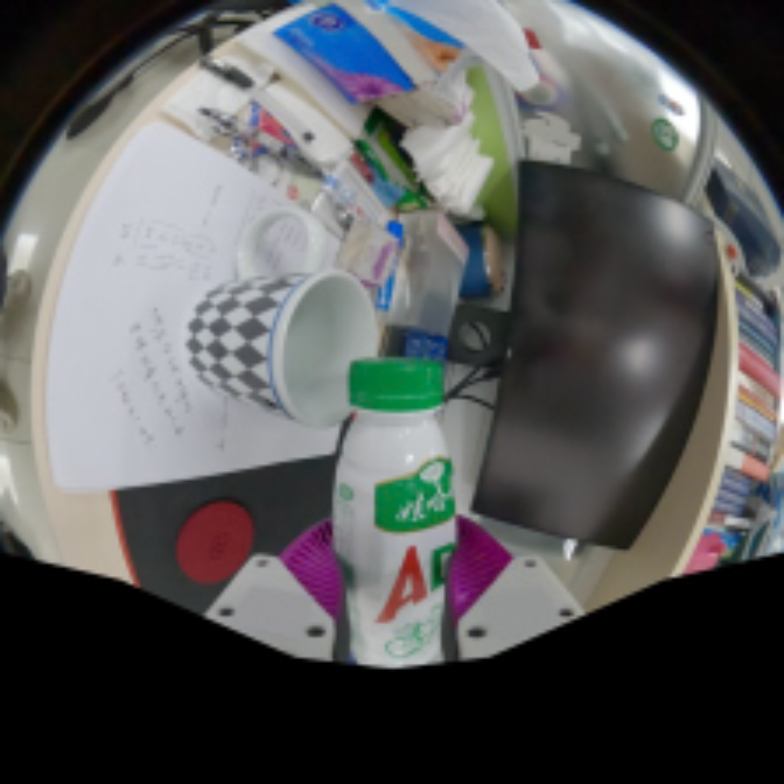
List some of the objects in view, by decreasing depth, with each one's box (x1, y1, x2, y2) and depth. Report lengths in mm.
1. blue tissue package: [402, 329, 448, 360]; 441 mm
2. black monitor: [472, 161, 721, 550]; 302 mm
3. checkered cup: [186, 270, 378, 427]; 191 mm
4. black red mouse pad: [116, 455, 336, 612]; 172 mm

